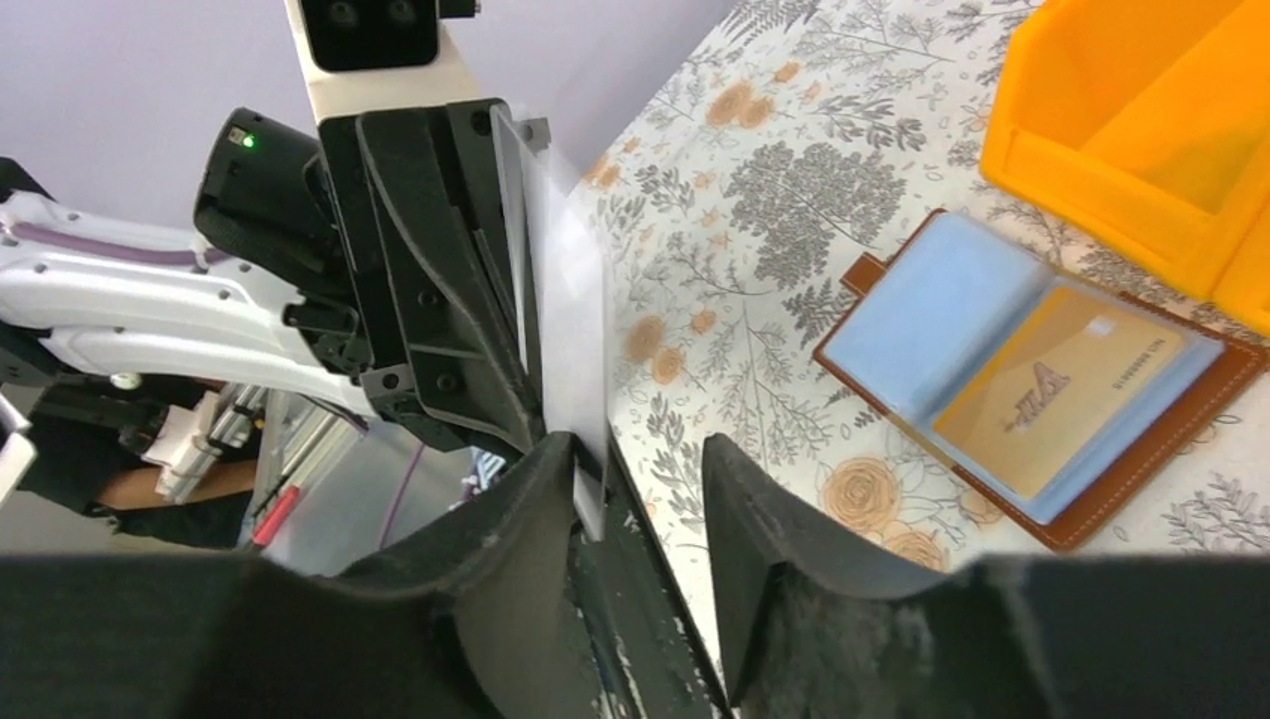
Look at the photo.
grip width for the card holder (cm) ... 9.9
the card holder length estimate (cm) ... 14.9
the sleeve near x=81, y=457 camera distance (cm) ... 117.4
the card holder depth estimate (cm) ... 30.4
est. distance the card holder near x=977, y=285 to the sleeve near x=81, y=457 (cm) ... 148.4
